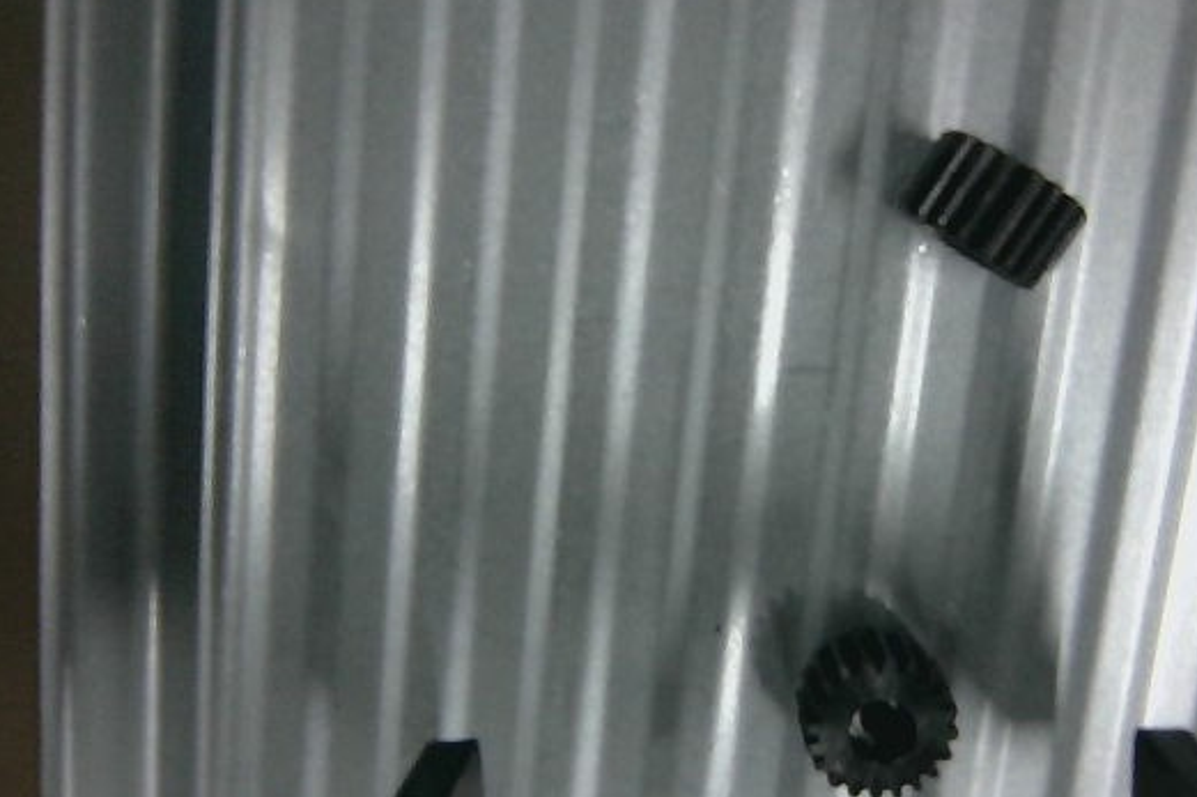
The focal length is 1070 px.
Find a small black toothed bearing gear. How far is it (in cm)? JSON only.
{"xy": [878, 708], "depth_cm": 14.9}
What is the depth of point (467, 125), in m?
0.145
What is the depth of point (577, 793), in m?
0.161
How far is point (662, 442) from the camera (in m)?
0.152
